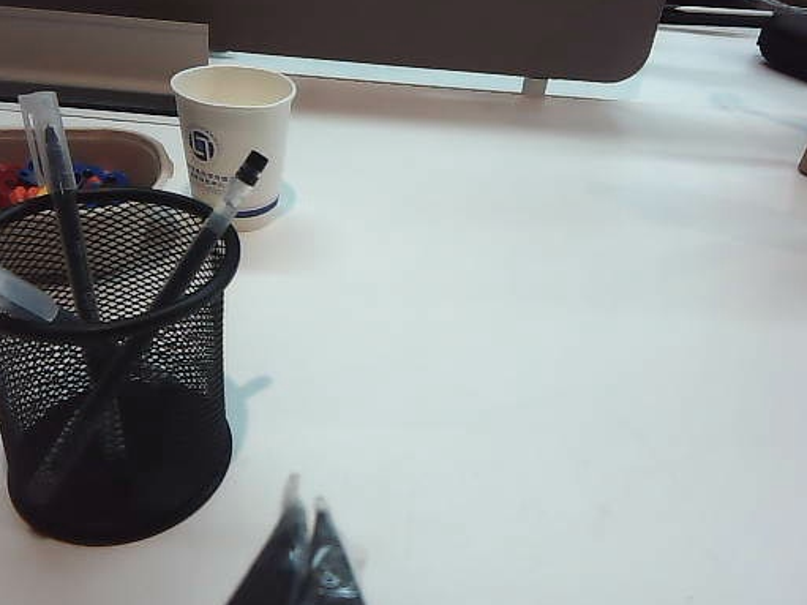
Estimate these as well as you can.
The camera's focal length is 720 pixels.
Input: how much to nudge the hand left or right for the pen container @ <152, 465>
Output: 7 centimetres to the left.
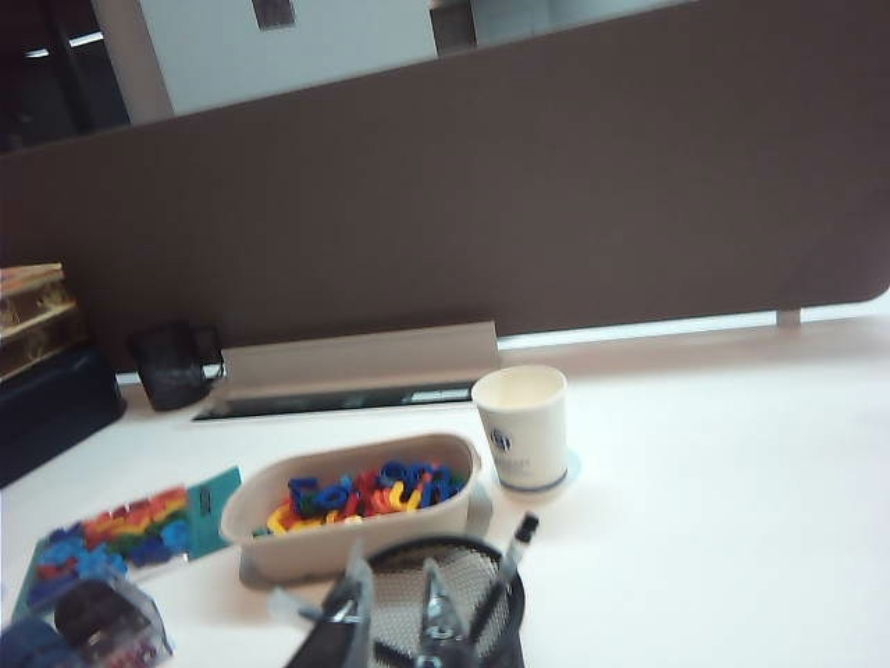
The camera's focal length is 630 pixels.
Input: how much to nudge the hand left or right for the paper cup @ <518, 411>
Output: 5 centimetres to the right.
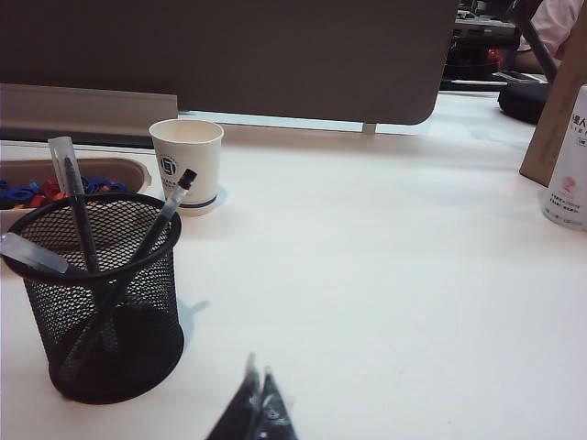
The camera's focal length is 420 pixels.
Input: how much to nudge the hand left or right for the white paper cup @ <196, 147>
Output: 9 centimetres to the left.
